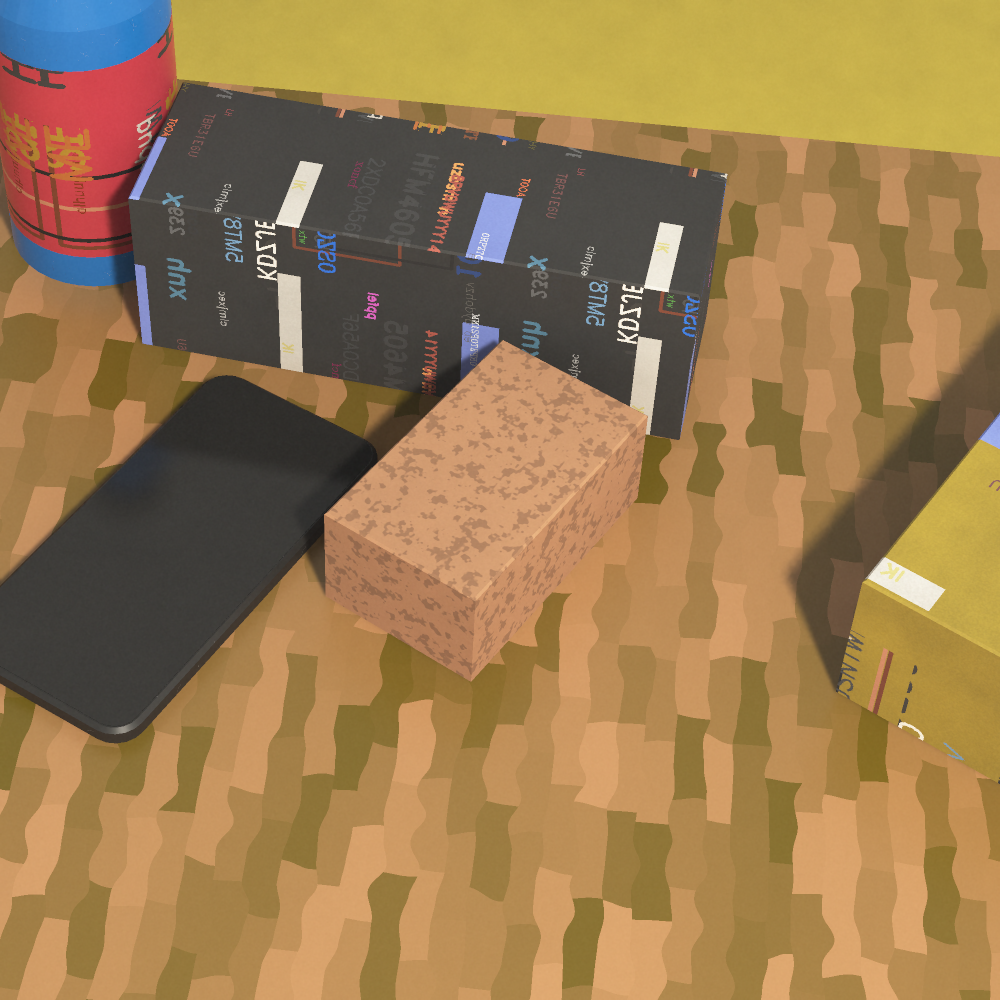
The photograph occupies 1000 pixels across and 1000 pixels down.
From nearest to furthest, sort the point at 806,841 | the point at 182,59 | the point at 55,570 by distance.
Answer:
the point at 806,841 → the point at 55,570 → the point at 182,59

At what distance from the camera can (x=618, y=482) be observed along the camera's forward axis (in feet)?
2.73

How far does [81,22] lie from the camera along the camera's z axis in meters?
0.83

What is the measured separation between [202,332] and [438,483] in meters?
0.14

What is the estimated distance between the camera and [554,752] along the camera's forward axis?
784 mm

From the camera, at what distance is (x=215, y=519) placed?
2.731 feet

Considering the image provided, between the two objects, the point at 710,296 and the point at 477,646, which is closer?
the point at 477,646

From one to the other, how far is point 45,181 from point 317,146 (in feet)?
0.34

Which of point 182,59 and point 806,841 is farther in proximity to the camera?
point 182,59

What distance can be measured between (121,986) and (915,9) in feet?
6.21

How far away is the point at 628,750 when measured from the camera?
0.79 metres

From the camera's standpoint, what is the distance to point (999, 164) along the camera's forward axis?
987mm

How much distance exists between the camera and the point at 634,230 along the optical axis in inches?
33.18

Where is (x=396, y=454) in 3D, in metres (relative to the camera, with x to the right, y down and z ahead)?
(-0.035, -0.015, 0.808)

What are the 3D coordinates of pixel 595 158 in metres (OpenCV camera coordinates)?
(0.034, -0.123, 0.867)

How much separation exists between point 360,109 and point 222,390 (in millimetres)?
176

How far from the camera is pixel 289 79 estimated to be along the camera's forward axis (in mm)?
2309
